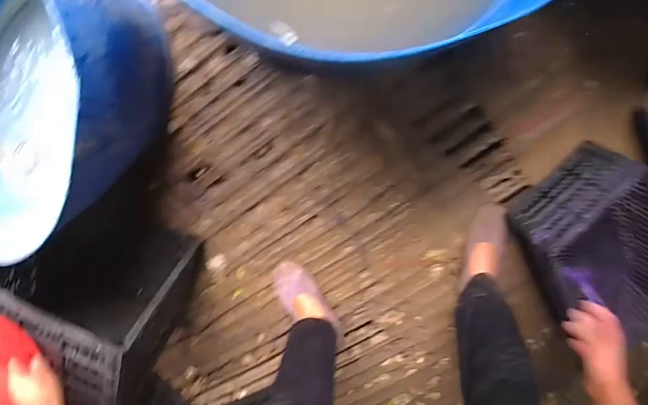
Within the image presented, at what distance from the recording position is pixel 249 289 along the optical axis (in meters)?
0.93

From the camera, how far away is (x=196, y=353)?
993mm

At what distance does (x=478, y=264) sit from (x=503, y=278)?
10.8 centimetres

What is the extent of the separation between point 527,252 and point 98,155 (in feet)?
2.97

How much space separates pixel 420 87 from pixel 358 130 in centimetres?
16.5

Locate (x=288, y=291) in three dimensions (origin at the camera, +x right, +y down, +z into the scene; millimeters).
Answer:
(-80, 206, 899)

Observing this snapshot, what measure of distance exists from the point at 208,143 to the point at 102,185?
305mm

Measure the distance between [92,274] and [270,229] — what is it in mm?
477

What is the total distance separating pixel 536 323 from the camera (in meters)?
0.94

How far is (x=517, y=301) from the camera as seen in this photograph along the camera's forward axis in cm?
90.8

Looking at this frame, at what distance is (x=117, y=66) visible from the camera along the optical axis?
20.66 inches

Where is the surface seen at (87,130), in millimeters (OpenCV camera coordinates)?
(-305, -102, 447)

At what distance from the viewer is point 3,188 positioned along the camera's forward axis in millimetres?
687

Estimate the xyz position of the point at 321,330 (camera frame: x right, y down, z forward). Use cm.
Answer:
(-0.1, 26.6, 79.6)

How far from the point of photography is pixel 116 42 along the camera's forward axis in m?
0.52

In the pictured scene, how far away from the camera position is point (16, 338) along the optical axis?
41.0 cm

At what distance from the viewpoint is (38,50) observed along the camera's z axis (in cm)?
71.2
